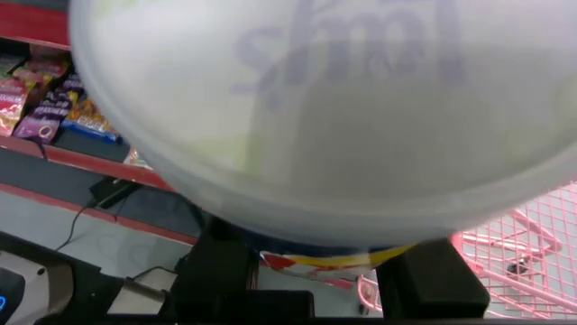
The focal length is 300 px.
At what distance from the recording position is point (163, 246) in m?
1.12

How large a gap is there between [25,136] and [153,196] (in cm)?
44.3

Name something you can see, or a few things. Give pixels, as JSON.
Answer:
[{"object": "pink wire cart", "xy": [514, 270]}]

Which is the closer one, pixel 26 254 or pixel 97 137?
pixel 26 254

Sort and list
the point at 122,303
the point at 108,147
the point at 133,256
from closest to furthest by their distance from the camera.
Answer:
the point at 122,303 → the point at 108,147 → the point at 133,256

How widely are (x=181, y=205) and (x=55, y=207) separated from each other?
546mm

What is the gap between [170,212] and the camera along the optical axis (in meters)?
1.09

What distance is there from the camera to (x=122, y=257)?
1108 millimetres

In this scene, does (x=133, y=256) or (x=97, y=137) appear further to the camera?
(x=133, y=256)

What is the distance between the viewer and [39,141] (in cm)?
74.8

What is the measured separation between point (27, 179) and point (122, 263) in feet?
1.65

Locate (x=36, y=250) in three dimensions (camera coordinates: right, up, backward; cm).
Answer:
(-29.5, -10.5, -35.2)

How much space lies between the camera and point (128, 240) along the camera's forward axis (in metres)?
1.13

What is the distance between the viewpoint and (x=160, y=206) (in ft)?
3.61

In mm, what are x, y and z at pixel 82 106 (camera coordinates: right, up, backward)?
(-525, 143, -765)

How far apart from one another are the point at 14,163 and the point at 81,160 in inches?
27.40

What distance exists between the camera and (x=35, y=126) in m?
0.76

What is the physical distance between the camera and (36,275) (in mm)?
327
